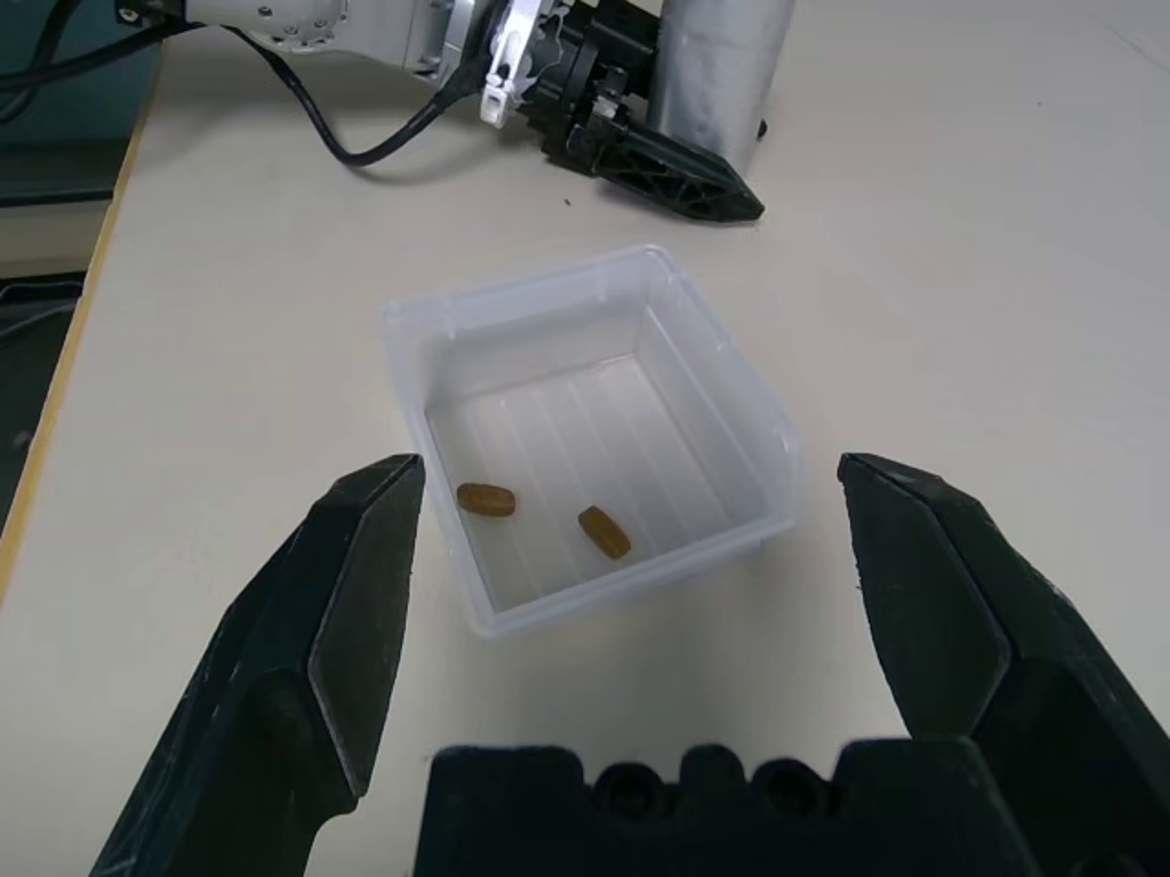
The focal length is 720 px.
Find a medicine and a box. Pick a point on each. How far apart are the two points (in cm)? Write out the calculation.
Medicine: pixel (595, 521), depth ≈ 23.8 cm
Box: pixel (578, 388), depth ≈ 28.3 cm
Gap in the image plane ≈ 4.7 cm
Depth gap = 28.3 - 23.8 = 4.5 cm
Straight-line distance = √(gap in the image plane² + depth gap²) = √(4.7² + 4.5²) = 6.5 cm
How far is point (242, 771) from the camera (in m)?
0.073
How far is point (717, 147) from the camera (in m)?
0.338
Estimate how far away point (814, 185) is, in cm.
38.8
